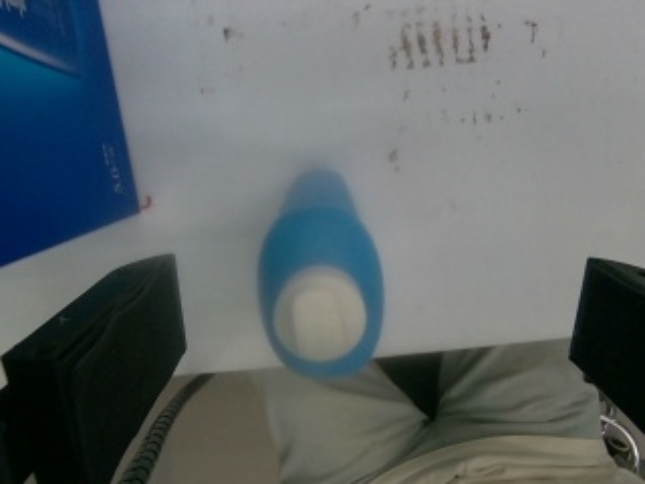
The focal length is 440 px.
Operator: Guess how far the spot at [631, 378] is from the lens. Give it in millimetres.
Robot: 76 millimetres
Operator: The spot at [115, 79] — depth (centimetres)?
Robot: 31.3 centimetres
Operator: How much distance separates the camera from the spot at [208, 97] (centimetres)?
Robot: 31.6 centimetres
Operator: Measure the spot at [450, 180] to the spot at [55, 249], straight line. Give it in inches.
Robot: 12.2 inches
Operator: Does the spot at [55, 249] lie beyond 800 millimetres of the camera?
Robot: Nope
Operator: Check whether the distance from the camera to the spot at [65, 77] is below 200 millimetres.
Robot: Nope
